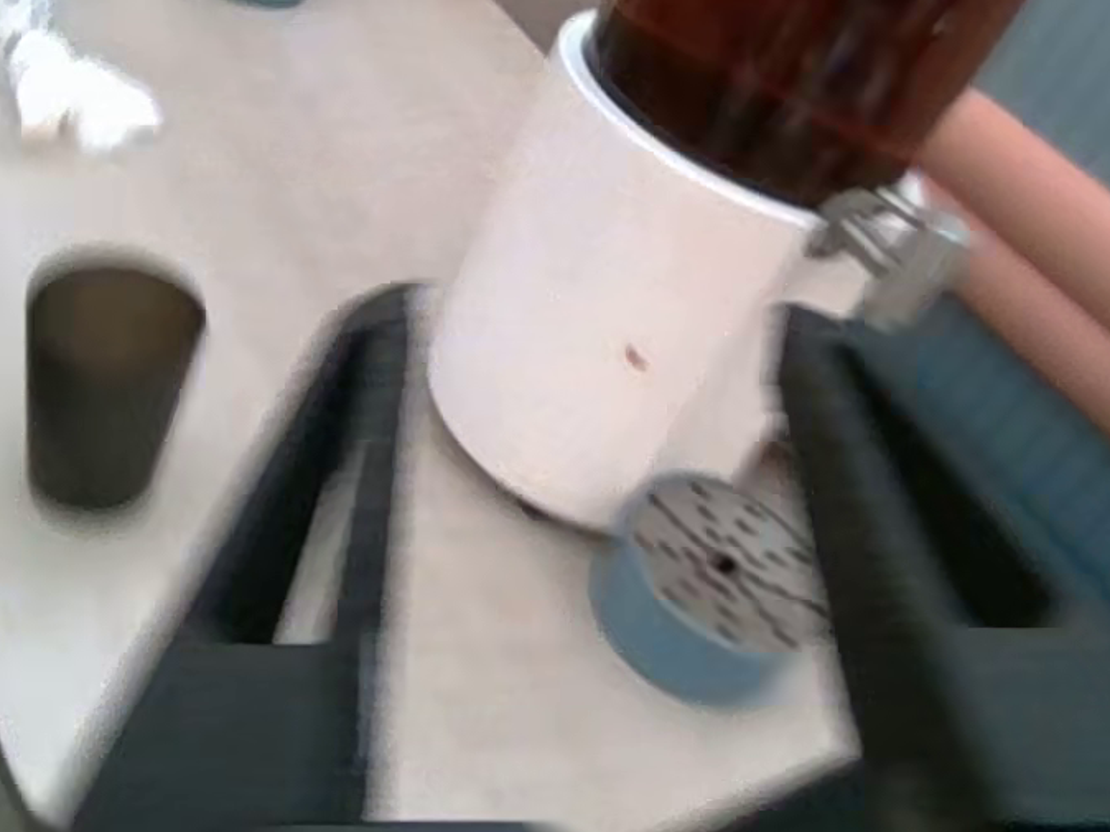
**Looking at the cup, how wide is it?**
6.7 cm

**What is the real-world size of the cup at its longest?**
12.0 cm

